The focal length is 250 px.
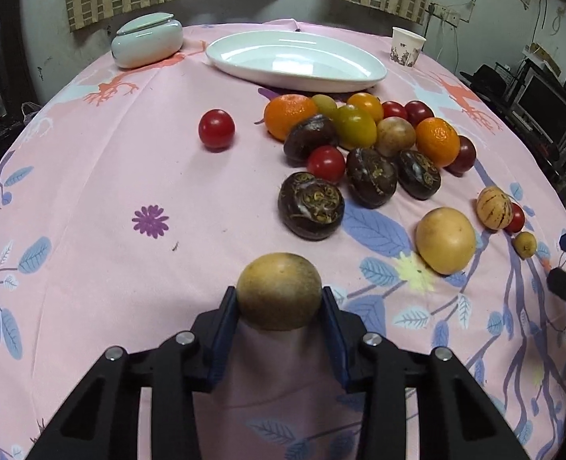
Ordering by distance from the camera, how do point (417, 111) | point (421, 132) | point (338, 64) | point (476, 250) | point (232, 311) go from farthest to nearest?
point (338, 64) > point (417, 111) > point (421, 132) > point (476, 250) > point (232, 311)

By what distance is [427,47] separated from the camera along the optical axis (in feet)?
2.674

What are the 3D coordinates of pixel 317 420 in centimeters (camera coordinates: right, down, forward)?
(1.7, 9.3, 9.3)

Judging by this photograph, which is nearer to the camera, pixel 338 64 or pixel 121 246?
pixel 121 246

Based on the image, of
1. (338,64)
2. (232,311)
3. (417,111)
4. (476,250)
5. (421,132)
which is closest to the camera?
(232,311)

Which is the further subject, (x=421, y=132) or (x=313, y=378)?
(x=421, y=132)

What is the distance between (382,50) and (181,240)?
0.589 meters

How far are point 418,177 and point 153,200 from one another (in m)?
0.196

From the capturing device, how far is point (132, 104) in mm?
221

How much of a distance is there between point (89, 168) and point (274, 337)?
206 millimetres

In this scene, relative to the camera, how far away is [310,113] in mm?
181

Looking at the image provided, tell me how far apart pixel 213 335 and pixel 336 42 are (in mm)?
470

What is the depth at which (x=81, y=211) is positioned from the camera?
140 mm

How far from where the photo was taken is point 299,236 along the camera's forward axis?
151 mm

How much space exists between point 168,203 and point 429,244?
17.5 centimetres

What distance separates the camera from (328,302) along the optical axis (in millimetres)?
106

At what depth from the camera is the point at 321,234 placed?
14.3 cm

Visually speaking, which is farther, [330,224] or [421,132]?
[421,132]

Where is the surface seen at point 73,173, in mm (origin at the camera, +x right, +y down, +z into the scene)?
(-191, -51, 158)

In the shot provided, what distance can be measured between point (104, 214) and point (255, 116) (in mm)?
159

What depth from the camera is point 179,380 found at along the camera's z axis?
2.21 inches

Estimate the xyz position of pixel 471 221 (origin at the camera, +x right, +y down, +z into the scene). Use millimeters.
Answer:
(171, -7, 174)

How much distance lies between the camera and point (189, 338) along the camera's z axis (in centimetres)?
7.5
